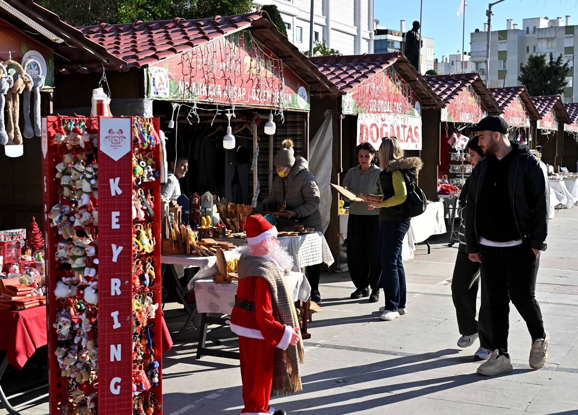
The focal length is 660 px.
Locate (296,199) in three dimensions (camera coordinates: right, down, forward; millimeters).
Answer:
(82, -87, 7422)

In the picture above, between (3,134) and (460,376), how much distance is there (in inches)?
161

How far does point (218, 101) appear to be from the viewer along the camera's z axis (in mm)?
7242

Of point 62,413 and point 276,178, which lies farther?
point 276,178

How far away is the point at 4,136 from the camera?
16.9 feet

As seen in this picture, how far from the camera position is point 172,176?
7.64 m

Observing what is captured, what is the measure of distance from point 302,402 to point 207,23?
183 inches

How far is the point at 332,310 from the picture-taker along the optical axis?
298 inches

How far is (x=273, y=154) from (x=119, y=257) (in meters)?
6.91

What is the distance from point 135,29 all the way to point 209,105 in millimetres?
2073

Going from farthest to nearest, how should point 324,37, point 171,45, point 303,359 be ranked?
point 324,37 > point 171,45 > point 303,359

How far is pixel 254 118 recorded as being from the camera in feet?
31.5

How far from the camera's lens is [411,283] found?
9.11 metres

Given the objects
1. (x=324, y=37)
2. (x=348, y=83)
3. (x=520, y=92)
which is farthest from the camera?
(x=324, y=37)

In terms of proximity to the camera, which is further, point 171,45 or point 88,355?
point 171,45

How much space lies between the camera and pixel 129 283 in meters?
3.68

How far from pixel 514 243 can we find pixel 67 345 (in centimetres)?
328

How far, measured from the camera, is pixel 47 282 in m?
3.73

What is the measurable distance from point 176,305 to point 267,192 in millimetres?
3114

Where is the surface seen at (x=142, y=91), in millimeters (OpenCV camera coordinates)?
(-1366, -1085, 6129)

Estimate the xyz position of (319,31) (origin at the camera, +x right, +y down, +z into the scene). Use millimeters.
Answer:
(2318, -13184, 49250)

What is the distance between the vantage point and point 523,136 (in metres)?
21.1
